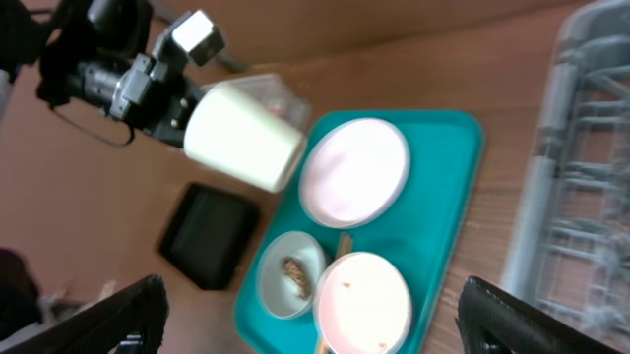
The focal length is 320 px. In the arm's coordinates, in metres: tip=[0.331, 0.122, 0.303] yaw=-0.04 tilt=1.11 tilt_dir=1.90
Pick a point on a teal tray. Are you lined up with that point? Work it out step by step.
Teal tray: pixel (409, 235)
Going straight down, the gripper lands at: (499, 349)
Offset right in the image ≈ -0.070 m
Offset up in the image ≈ 0.133 m
Image right, in the arm's axes = (cos(yaw), sin(yaw)) = (cos(-0.04), sin(-0.04)) = (0.999, -0.040)
Image up, in the arm's axes = (-sin(yaw), cos(yaw)) = (0.040, 0.999)
Move = offset right × image right + offset up × image up = -0.070 × (0.999, -0.040) + 0.133 × (0.040, 0.999) = (-0.065, 0.136) m
Goal = tip + move = (0.331, 0.122) + (-0.065, 0.136) = (0.266, 0.258) m
Distance to move = √((-0.065)² + 0.136²) = 0.151 m
Lined up (within 0.02 m)? 0.151 ≥ 0.02, so no
